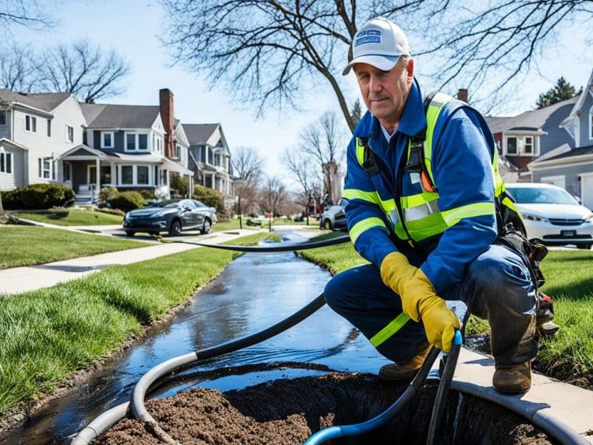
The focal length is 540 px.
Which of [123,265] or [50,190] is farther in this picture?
[50,190]

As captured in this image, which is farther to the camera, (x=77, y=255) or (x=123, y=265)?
(x=77, y=255)

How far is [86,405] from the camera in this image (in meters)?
3.01

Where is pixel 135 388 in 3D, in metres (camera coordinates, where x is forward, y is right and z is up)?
(2.75, -0.79, -0.82)

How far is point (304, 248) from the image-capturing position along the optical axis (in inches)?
139

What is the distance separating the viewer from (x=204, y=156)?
186ft

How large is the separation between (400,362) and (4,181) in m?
36.0

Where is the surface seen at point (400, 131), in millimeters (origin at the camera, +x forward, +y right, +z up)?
(2678, 517, 455)

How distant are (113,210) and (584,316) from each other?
29604 millimetres

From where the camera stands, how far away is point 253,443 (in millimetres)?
2410

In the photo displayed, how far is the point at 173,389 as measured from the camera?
10.4 ft

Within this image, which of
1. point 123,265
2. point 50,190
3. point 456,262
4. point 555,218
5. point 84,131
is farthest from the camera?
point 84,131

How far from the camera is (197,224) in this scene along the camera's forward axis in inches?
834

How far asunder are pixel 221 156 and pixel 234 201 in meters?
5.87

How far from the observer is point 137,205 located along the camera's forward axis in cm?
3148

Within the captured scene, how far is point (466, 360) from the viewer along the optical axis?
10.8 feet

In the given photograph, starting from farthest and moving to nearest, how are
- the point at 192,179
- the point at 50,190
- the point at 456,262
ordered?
the point at 192,179 → the point at 50,190 → the point at 456,262

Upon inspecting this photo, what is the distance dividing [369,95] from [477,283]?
3.55ft

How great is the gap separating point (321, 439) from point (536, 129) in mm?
41163

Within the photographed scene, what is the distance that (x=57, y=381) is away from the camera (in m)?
3.27

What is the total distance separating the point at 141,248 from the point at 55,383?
11.2 metres

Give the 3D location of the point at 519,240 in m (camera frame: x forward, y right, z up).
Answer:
(2.67, 1.13, -0.09)
